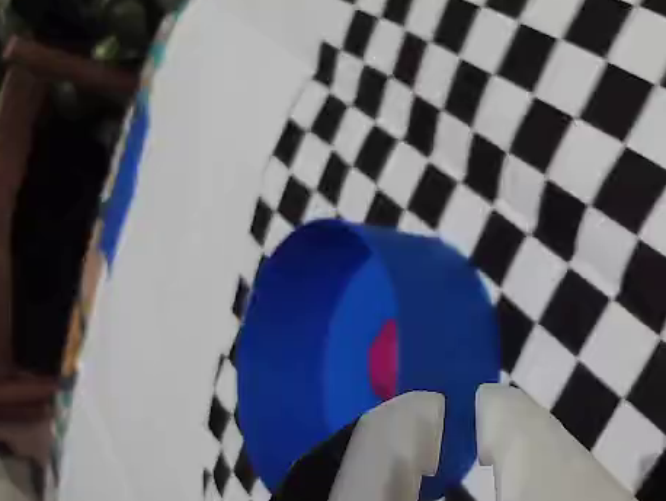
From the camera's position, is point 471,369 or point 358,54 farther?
point 358,54

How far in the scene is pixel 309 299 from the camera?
31.3 centimetres

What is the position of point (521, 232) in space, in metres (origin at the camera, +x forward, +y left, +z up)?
(0.244, -0.058, 0.006)

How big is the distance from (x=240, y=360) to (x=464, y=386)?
10.2 centimetres

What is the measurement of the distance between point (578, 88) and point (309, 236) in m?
0.11

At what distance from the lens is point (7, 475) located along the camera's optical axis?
1233 mm

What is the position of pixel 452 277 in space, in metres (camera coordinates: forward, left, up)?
(0.247, -0.037, -0.008)

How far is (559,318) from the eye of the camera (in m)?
0.23

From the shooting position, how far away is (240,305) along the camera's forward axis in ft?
1.27

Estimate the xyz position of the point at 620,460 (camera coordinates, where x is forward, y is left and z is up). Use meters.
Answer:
(0.198, -0.077, -0.057)

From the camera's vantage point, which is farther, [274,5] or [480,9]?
[274,5]

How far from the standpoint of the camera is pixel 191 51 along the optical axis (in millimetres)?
481

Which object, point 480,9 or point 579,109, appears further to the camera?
point 480,9

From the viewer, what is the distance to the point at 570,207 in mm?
223

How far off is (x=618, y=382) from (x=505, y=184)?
0.253 feet

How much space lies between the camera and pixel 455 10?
276 millimetres

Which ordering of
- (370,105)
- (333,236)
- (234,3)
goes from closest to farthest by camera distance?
(333,236) < (370,105) < (234,3)

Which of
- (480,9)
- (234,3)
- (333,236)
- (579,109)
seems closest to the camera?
(579,109)

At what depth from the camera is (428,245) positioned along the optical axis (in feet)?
0.85

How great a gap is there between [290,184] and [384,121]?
6.4 cm

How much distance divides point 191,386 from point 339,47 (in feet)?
0.65

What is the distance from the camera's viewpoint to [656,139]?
20.2 cm

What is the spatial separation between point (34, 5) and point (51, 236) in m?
0.35
